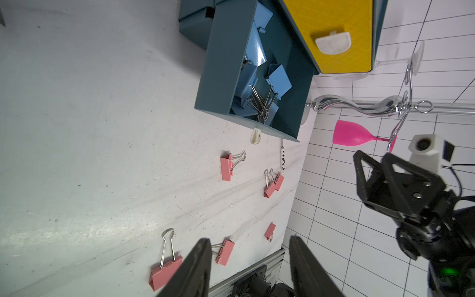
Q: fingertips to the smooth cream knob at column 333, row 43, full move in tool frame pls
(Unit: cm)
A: right: 10 cm; up: 10 cm; forward: 16 cm
